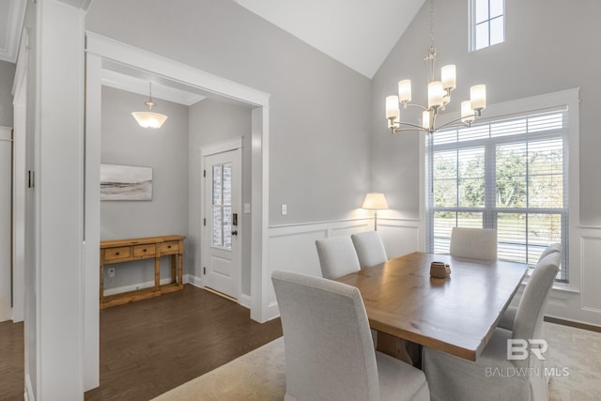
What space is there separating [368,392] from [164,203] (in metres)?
4.21

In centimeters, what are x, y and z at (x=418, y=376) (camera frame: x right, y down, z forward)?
(57, 85, 149)

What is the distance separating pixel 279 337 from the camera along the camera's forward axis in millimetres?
2885

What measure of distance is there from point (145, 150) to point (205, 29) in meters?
2.31

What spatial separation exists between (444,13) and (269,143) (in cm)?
306

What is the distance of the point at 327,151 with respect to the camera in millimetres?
4039

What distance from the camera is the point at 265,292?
3234mm

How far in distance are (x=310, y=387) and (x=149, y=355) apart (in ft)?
5.89

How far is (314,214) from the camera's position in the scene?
384cm

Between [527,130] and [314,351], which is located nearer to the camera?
[314,351]

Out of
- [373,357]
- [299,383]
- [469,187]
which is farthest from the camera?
[469,187]

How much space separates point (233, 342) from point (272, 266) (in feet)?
2.81

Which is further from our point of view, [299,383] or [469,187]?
[469,187]

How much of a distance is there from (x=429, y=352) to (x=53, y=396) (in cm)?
210

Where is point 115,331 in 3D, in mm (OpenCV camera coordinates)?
(-1818, 1289, 3000)

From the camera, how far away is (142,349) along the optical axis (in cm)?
264

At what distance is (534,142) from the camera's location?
139 inches

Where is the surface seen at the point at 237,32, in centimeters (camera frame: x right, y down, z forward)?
(-62, -164, 299)

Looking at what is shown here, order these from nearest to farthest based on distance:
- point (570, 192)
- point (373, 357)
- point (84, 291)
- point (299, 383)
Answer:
point (373, 357) < point (299, 383) < point (84, 291) < point (570, 192)

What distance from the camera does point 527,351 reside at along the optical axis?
1.55 meters

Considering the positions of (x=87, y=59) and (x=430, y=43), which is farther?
(x=430, y=43)

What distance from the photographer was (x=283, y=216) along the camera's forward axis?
11.3 ft

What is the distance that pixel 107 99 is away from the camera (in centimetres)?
406
